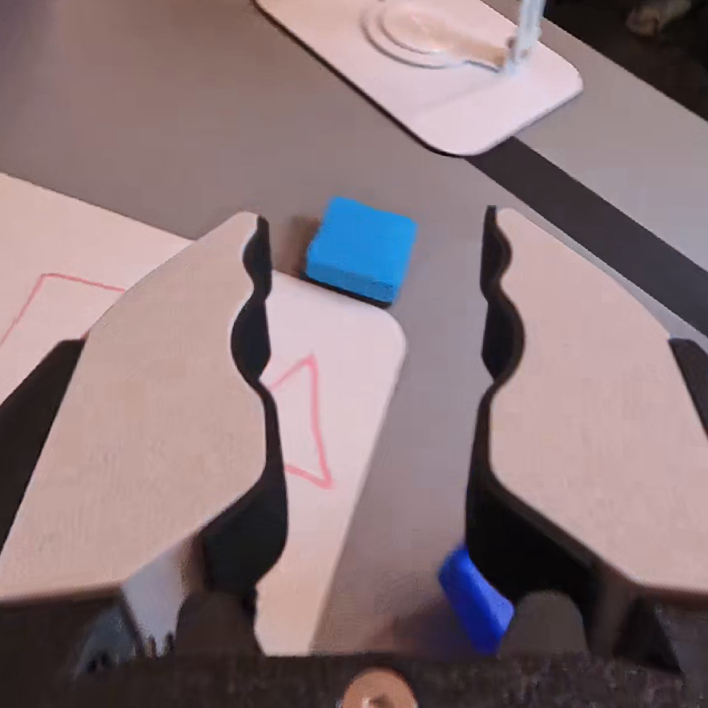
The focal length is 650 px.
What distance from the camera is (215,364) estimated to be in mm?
89

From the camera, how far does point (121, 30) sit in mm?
427

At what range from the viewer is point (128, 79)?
40.4 centimetres

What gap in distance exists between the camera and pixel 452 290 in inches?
14.10

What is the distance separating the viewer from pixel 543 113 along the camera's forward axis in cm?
44.0

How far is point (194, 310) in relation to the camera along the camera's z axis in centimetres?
9.9

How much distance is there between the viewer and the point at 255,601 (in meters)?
0.268
